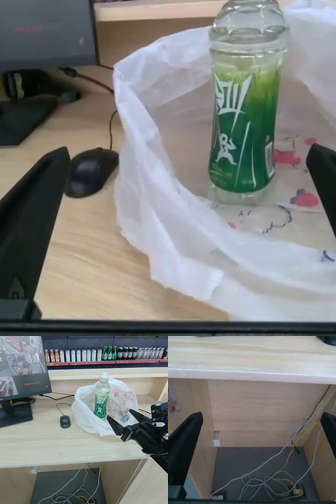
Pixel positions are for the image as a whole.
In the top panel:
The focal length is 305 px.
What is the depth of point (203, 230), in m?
0.244
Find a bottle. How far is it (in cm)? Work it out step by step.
Pixel: (245, 111)
Opposite edges: (214, 101), (277, 102)
Size in the image = √((277 − 214)² + (102 − 101)²) = 63 px
True size ≈ 5.9 cm
Depth = focal length × true size / size in the image = 305 × 5.9 / 63 = 28.6 cm
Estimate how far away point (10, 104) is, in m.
0.633
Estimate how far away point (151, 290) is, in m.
0.266
